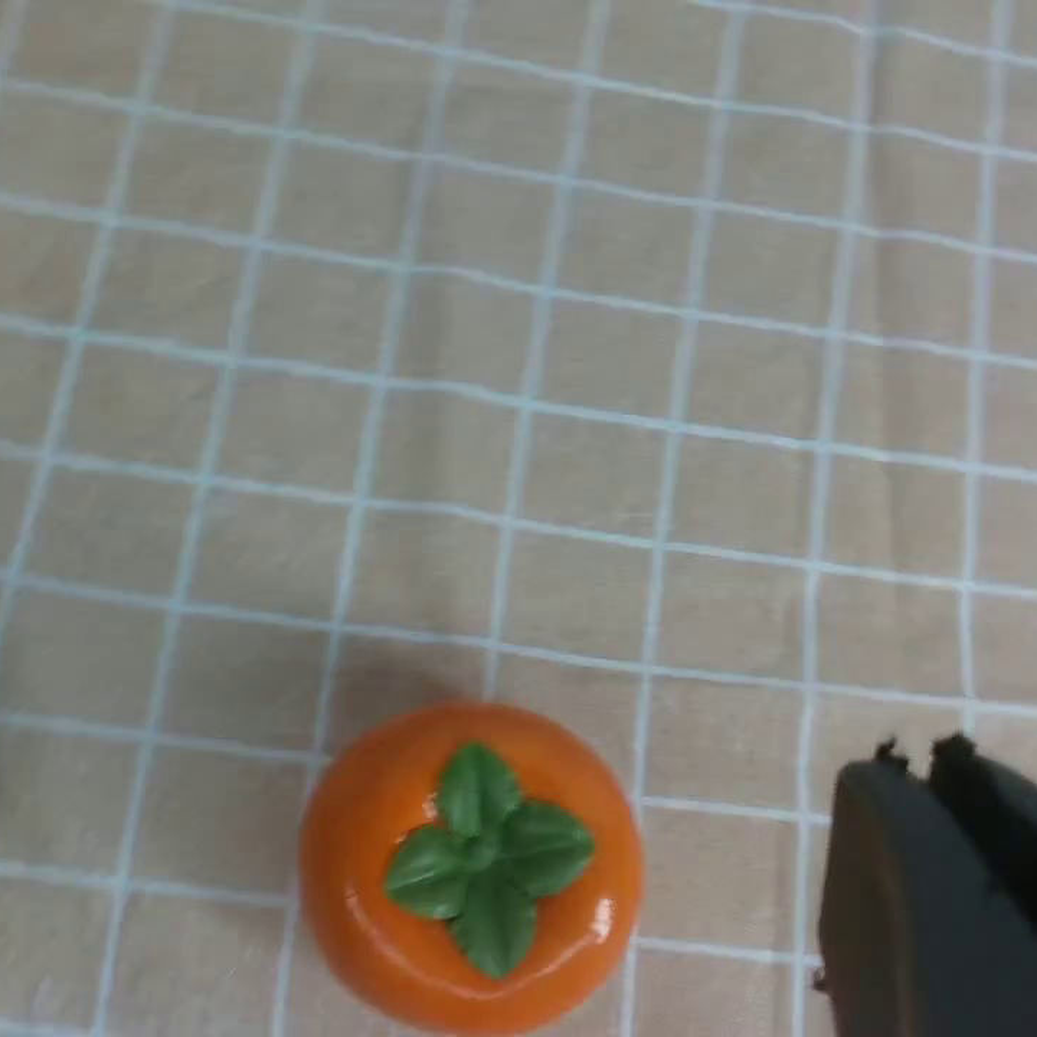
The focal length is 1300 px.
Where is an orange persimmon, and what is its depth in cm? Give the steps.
Position in the image: (398, 962)
Opposite edges: (300, 869), (643, 869)
Size in the image = 643 - 300 = 343 px
Physical size ≈ 8.4 cm
Distance = focal length × physical size / size in the image = 1300 × 8.4 / 343 = 31.8 cm
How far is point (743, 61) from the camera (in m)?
0.45
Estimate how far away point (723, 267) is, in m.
0.43
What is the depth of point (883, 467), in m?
0.41
